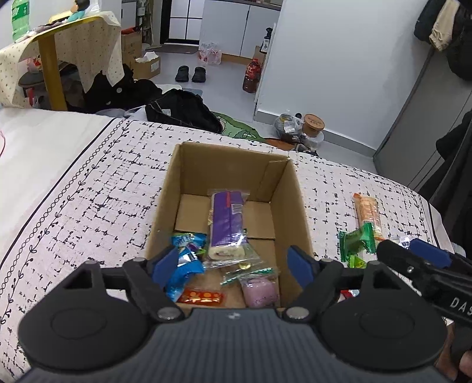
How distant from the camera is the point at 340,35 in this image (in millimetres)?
830

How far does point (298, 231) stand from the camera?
9.16 inches

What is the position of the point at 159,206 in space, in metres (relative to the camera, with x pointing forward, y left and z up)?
(0.203, 0.071, -0.010)

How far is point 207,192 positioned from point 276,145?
95.9 cm

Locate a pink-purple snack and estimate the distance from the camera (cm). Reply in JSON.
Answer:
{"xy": [259, 290], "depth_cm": 22.2}

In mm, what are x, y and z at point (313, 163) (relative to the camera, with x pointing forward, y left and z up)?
(427, -164, 67)

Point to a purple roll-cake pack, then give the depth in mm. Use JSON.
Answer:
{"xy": [227, 221], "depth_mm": 263}

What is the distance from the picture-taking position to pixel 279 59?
104.4 cm

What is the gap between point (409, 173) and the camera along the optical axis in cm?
93.7

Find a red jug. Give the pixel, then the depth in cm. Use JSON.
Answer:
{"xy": [253, 75], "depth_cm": 147.3}

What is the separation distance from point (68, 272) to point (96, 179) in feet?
0.567

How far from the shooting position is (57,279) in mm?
203

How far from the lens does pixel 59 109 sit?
0.668m

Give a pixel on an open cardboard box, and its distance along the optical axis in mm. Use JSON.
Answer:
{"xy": [292, 188], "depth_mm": 263}

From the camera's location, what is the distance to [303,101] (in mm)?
1212

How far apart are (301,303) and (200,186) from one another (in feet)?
0.890

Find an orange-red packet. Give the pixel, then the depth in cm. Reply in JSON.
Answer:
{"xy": [201, 296], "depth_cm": 21.5}

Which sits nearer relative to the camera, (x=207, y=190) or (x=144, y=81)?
(x=207, y=190)

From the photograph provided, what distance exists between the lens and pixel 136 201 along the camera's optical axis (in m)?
0.314

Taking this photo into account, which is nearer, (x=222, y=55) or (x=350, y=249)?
(x=350, y=249)

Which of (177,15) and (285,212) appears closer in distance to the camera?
(285,212)

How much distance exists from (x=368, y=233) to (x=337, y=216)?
0.071 m

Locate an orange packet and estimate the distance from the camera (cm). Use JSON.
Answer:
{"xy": [367, 214], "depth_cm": 32.7}
